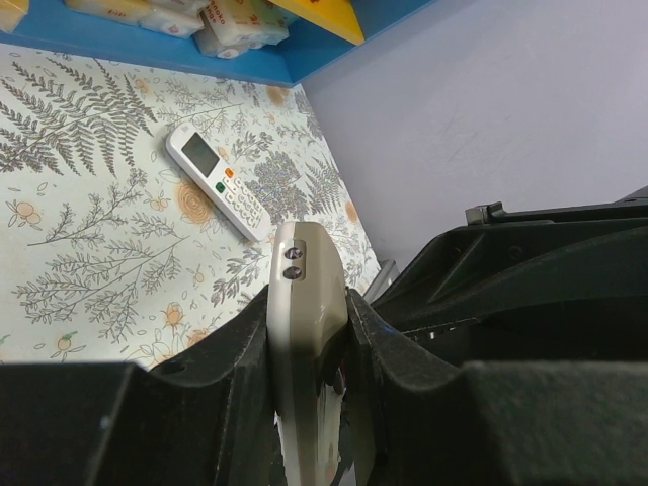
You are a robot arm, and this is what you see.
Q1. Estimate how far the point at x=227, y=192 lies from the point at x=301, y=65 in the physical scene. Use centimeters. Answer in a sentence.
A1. The 3D distance between the point at x=301, y=65 and the point at x=227, y=192 comes to 32.2cm.

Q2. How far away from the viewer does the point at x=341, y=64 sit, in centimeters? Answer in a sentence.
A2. The point at x=341, y=64 lies at roughly 70.3cm from the camera.

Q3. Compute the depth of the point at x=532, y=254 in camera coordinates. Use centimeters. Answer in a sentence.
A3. In this image, the depth of the point at x=532, y=254 is roughly 15.7cm.

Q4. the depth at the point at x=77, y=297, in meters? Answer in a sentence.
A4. The distance from the camera to the point at x=77, y=297 is 0.274m.

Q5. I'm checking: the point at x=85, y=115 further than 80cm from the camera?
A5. no

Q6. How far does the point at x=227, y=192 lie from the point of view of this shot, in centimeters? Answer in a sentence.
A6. Looking through the camera, the point at x=227, y=192 is about 40.8cm away.

